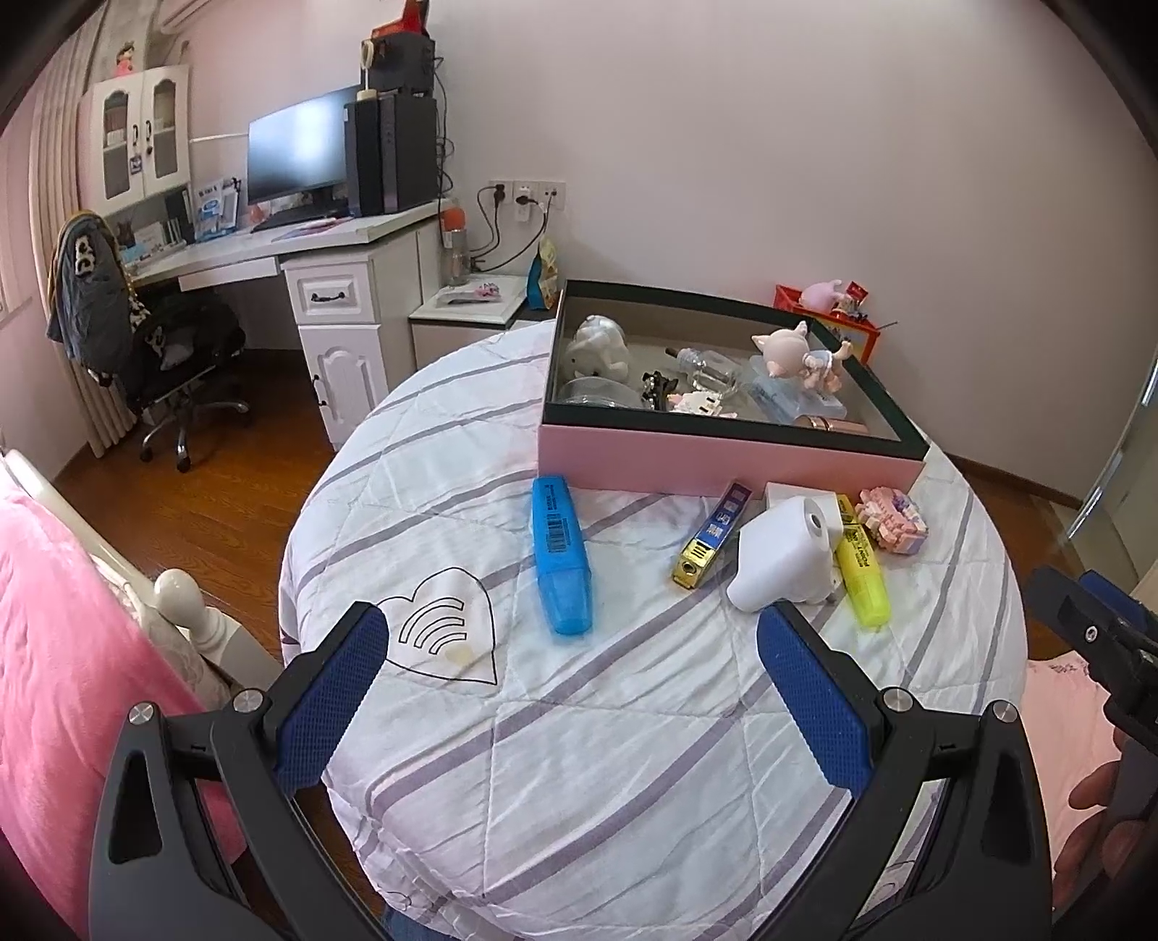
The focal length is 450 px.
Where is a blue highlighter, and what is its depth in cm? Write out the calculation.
Location: (562, 554)
Edges: (535, 559), (586, 553)
Size in the image = √((586 − 535)² + (559 − 553)²) = 51 px
True size ≈ 2.6 cm
Depth = focal length × true size ÷ size in the image = 450 × 2.6 ÷ 51 = 22.9 cm
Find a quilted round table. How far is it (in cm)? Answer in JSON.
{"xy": [580, 761], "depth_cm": 15.3}
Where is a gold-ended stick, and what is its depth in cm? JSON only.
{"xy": [708, 535], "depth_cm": 23.0}
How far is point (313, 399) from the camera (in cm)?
158.5
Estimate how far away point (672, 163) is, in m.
1.093
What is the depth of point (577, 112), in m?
1.024
